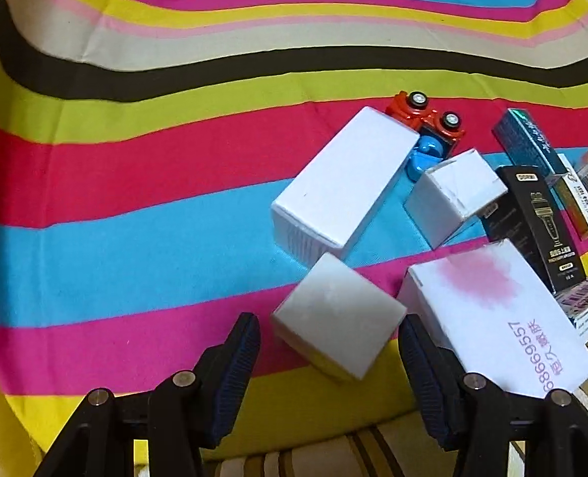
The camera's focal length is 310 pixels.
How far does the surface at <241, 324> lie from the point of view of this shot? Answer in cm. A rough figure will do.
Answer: approx. 11 cm
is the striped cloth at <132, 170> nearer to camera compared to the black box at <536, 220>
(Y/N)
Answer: N
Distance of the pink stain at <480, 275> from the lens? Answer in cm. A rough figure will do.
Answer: approx. 12 cm
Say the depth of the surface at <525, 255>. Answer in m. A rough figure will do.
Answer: approx. 0.14 m
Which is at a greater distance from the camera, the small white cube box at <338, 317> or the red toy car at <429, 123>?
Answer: the red toy car
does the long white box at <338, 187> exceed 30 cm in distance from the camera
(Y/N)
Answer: N
